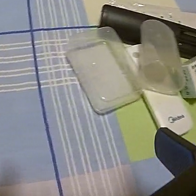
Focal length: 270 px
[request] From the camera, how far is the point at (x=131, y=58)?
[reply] About 12.0 inches
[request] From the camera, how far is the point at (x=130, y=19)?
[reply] About 12.3 inches
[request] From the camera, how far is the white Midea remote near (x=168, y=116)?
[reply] About 11.0 inches
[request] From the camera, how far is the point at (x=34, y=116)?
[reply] About 10.4 inches
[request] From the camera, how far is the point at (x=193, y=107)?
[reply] About 12.1 inches
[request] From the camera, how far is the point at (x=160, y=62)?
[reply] About 11.2 inches
